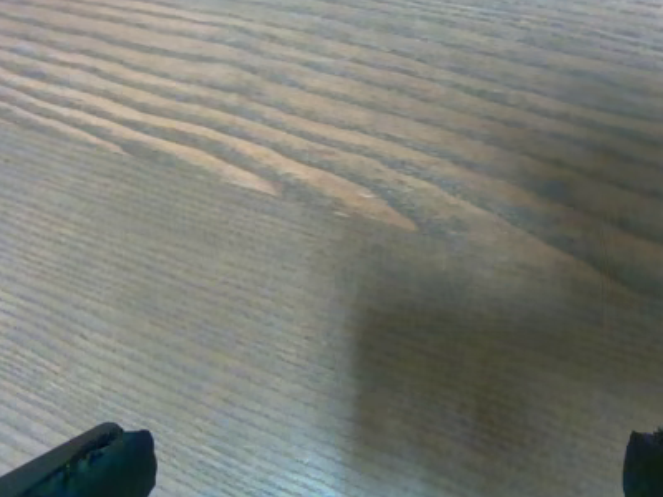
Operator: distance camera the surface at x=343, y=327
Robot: 0.200 m
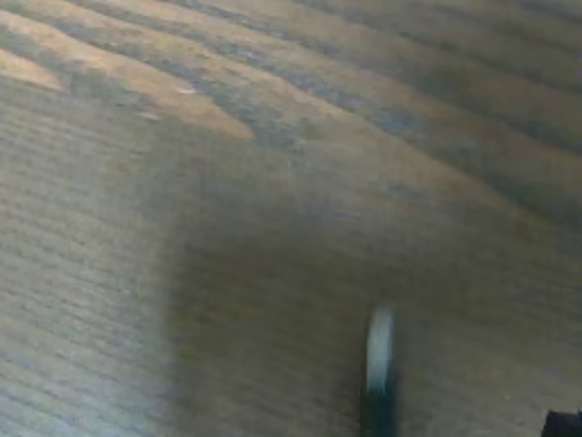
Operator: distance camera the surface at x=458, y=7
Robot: 0.215 m
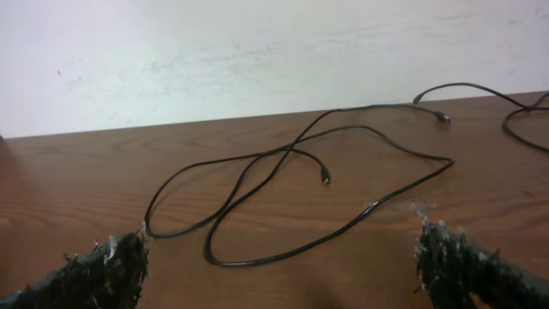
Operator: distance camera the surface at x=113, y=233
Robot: 0.381 m
